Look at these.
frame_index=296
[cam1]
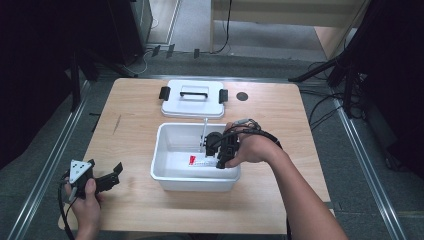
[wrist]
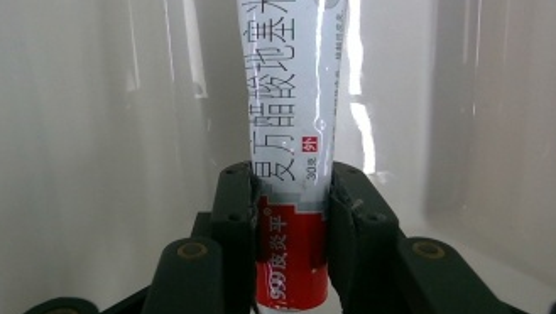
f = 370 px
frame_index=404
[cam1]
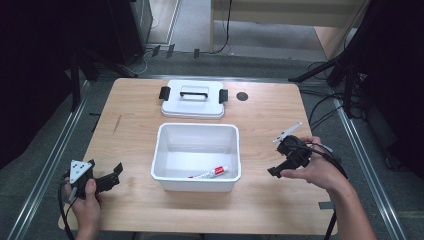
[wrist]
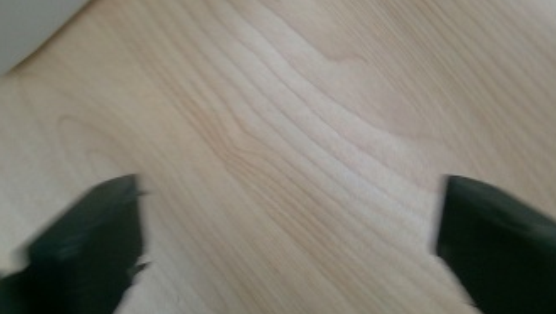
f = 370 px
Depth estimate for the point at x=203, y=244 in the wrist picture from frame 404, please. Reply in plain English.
The depth is 0.174 metres.
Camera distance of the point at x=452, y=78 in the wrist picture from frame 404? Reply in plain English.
Around 0.182 metres.
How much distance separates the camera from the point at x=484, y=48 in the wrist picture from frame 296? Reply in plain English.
0.183 metres.
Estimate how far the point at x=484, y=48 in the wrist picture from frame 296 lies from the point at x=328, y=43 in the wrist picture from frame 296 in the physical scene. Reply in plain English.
Estimated: 0.137 metres.
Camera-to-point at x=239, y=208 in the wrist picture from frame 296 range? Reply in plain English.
About 0.079 metres.
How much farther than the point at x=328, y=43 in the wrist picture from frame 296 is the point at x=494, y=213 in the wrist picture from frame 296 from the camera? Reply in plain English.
Roughly 0.116 metres.
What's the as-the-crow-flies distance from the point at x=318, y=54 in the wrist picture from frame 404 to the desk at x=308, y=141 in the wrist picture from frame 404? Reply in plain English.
Approximately 0.042 metres.
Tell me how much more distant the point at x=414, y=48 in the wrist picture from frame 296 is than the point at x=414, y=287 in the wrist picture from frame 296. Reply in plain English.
The point at x=414, y=48 in the wrist picture from frame 296 is 0.119 metres farther back.
